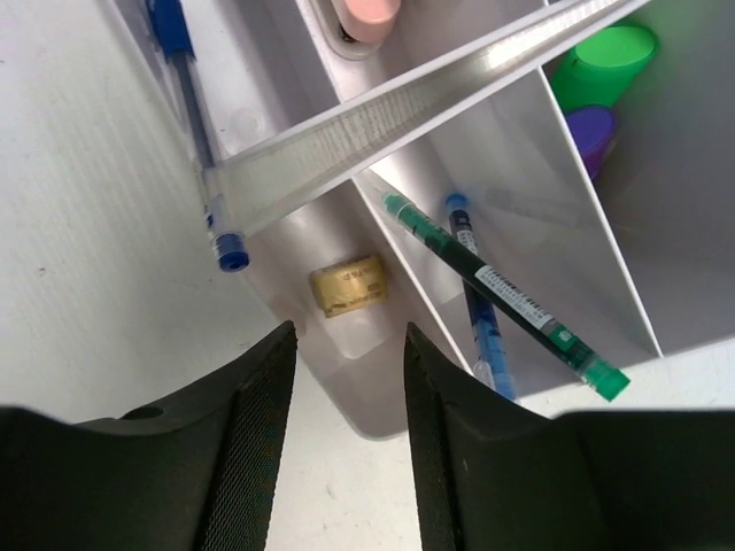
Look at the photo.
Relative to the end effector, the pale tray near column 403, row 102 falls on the right.
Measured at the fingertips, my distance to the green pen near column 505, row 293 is 5.5 cm.
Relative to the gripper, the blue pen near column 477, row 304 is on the right.
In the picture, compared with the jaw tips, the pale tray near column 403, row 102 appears higher.
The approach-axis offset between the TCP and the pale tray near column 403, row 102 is 3.1 cm.
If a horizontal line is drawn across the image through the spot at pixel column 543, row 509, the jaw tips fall above it.
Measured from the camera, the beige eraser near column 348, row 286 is 21.4 cm away.
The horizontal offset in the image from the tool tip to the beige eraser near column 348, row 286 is 0.3 cm to the left.
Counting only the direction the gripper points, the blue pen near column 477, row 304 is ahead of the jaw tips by 1.9 cm.
